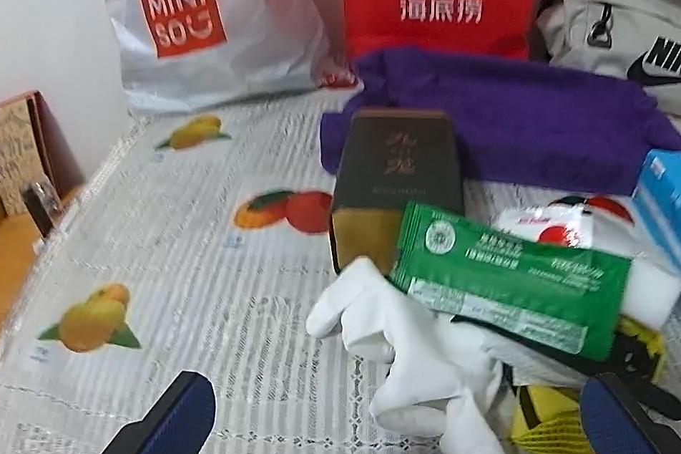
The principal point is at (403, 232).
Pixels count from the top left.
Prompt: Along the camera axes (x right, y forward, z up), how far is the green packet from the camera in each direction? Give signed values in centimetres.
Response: (7.7, 21.3, -2.2)

